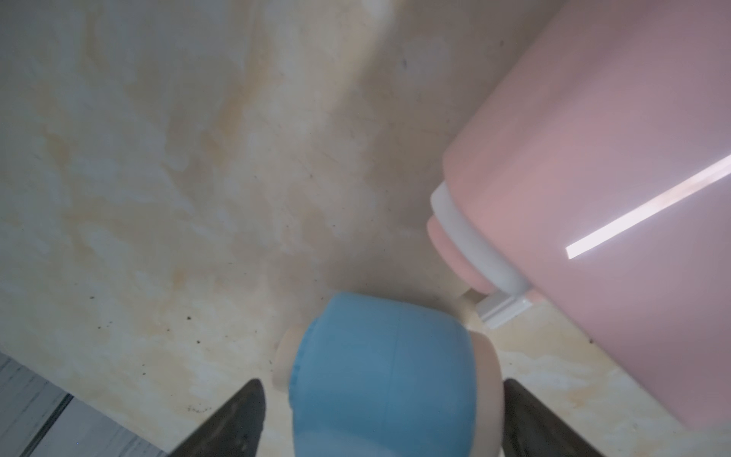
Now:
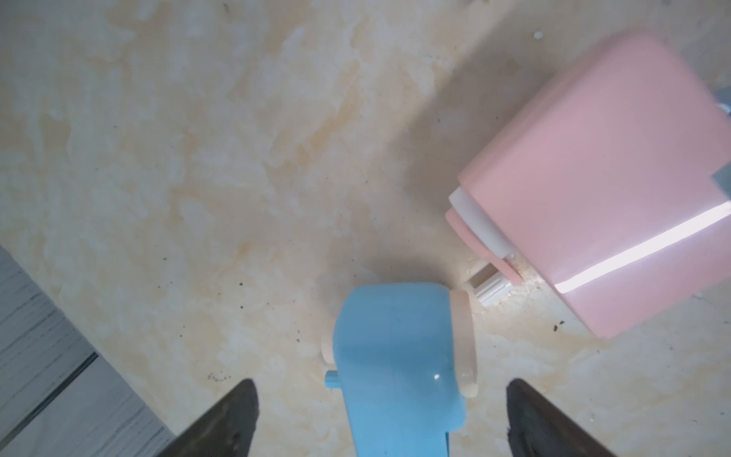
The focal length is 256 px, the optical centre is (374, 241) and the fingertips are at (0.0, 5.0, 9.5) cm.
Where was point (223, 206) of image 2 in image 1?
[134, 229]
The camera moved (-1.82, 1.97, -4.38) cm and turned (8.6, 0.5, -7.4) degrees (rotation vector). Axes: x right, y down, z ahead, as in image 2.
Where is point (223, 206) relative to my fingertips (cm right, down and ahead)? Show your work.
Same point in image 1: (134, 229)
Lens distortion: small
Corrected for the turn = (134, 229) rotated by (-8.6, -0.5, 7.4) degrees = (132, 236)
Parallax in x = 132 - 223 = -91 px
Pixels from centre = 132 - 374 = -242 px
Depth = (focal length * move right - pixels from centre * move ahead) / parallax = (256 * (-1.82) - (-242) * (-4.38)) / (-91) = (-465.92 - 1059.96) / (-91) = -1525.88 / (-91) = 16.8 cm
Right of the camera = (x - centre x) * depth / focal length = (223 - 374) * 16.8 / 256 = -9.9 cm
Down from the camera = (y - centre y) * depth / focal length = (206 - 241) * 16.8 / 256 = -2.3 cm
Offset = (right, down, depth) - fingertips = (-9.9, -2.3, 16.8) - (0.0, 5.0, 9.5) = (-9.9, -7.3, 7.3) cm
Between the fingers? no
